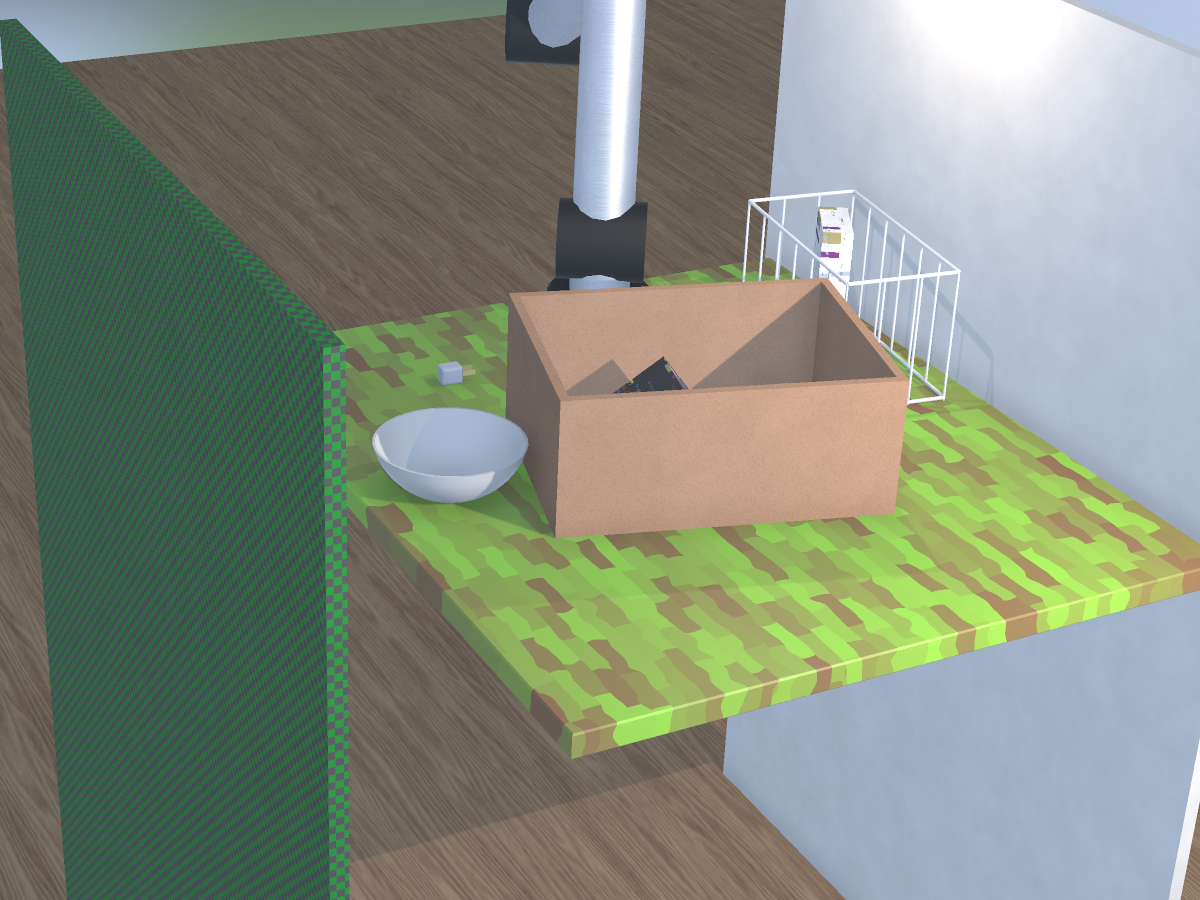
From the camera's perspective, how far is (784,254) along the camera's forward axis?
10.810ft

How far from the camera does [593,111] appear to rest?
9.838 ft

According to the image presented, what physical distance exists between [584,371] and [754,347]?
21.6 cm

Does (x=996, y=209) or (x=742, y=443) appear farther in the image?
(x=996, y=209)

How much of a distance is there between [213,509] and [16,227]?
2.282 ft

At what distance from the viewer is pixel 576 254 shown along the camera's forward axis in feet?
9.962

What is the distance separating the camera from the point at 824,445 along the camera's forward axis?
8.472 ft

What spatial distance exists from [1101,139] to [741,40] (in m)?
4.908

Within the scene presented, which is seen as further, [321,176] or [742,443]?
[321,176]

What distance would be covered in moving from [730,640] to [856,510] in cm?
32.3

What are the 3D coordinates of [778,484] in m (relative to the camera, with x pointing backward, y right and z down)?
(-2.592, 0.202, 0.039)

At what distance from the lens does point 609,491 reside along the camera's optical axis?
2.547m

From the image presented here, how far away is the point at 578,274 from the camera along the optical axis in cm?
306.4

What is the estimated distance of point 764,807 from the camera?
11.976ft

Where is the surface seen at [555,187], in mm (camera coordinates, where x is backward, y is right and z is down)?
(-6159, -120, -705)

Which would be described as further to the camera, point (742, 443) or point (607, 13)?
point (607, 13)

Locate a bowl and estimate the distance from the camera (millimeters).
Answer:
(450, 452), 2704 millimeters

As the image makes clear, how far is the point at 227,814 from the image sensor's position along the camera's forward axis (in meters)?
2.404
